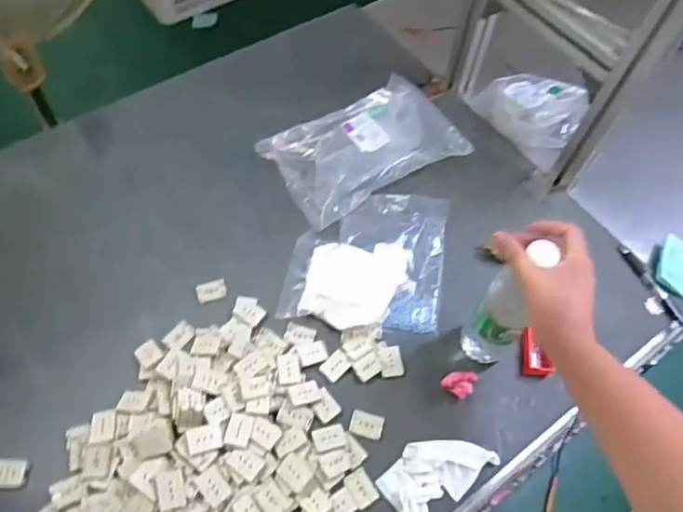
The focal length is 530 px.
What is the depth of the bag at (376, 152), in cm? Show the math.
Edge pixels: (286, 188), (439, 109)
Real span ≈ 26.2 cm
Span in pixels = √((439 - 286)² + (188 - 109)²) = 172 px
Depth = focal length · real span / span in pixels = 530 · 26.2 / 172 = 80.7 cm
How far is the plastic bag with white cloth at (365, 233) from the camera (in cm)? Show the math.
Edge pixels: (289, 264), (443, 264)
Real span ≈ 21.2 cm
Span in pixels = 443 - 289 = 154 px
Depth = focal length · real span / span in pixels = 530 · 21.2 / 154 = 73.0 cm
